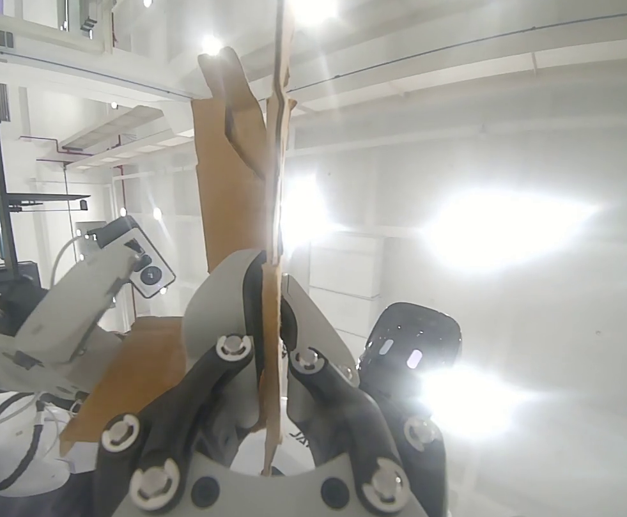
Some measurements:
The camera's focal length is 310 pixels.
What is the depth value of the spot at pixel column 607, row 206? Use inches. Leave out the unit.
115.7
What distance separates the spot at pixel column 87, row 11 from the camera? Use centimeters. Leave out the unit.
463.3
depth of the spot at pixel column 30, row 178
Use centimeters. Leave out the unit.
577.9
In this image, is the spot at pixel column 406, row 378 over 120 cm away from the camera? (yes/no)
No.
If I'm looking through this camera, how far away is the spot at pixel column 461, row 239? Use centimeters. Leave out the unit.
358.7
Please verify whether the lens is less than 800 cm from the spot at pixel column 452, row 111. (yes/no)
Yes.
